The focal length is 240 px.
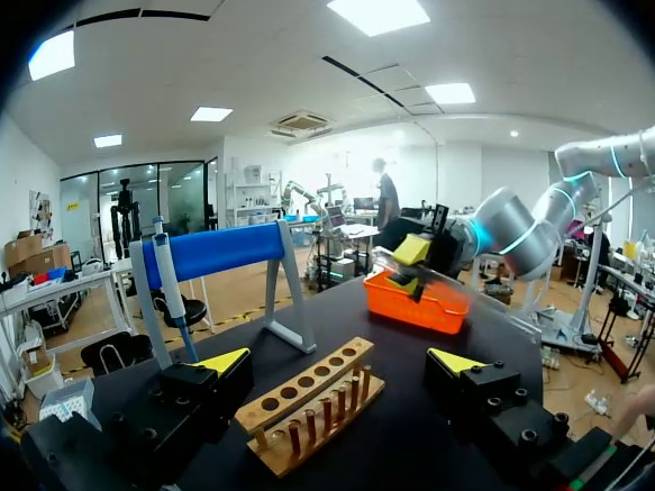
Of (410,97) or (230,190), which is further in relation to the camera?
(230,190)

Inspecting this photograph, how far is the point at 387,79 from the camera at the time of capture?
2.33 meters

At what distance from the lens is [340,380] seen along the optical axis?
1.186 ft

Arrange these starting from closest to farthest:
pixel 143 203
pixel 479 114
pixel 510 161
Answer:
pixel 479 114
pixel 510 161
pixel 143 203

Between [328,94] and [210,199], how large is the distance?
4048 mm

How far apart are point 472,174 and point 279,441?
5.42 metres

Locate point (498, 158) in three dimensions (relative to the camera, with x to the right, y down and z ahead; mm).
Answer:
(3506, -1903, 3806)

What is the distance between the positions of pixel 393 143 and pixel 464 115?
233.2 cm

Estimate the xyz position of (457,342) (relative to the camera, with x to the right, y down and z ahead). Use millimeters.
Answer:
(306, 223, 467)

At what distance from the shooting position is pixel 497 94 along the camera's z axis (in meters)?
2.03

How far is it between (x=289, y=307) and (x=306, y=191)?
246.8 cm

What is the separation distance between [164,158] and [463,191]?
6.79m

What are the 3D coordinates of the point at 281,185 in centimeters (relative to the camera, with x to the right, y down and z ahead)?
(-103.5, -134.7, 519.6)

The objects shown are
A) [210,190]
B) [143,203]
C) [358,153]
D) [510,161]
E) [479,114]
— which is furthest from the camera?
[358,153]

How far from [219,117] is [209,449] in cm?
420.5

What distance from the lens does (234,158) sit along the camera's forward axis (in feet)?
14.92

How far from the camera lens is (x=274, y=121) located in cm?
393.5

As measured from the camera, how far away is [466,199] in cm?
444.1

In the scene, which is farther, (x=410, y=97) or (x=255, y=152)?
(x=255, y=152)

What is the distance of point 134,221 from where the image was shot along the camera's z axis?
2307mm

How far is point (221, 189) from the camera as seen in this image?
461.2 cm

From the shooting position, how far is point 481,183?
416.3 centimetres

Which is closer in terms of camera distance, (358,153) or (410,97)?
(410,97)
